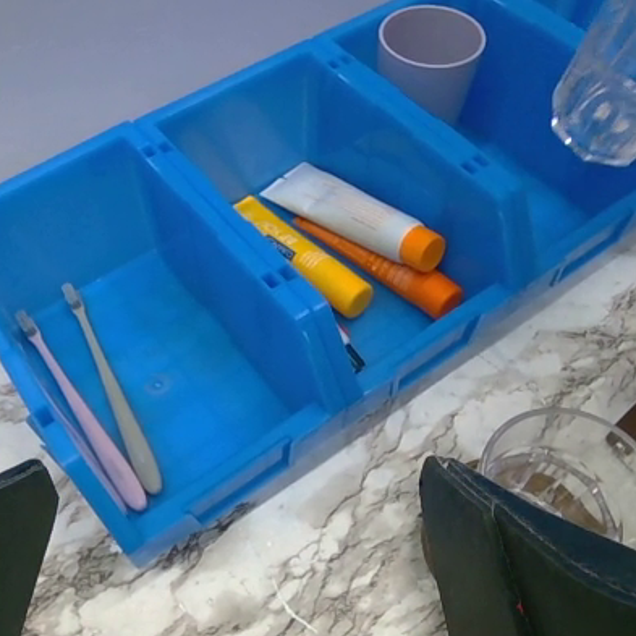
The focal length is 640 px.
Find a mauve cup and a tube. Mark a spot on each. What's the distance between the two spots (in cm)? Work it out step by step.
Mauve cup: pixel (431, 44), depth ≈ 49.8 cm
Tube: pixel (309, 191), depth ≈ 50.5 cm
Gap in the image plane ≈ 15.0 cm
Depth gap = 50.5 - 49.8 = 0.7 cm
Total distance = sqrt(gap in the image plane^2 + depth gap^2) = sqrt(15.0^2 + 0.7^2) = 15.0 cm
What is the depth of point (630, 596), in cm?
7.0
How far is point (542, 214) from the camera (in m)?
0.517
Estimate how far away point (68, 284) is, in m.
0.478
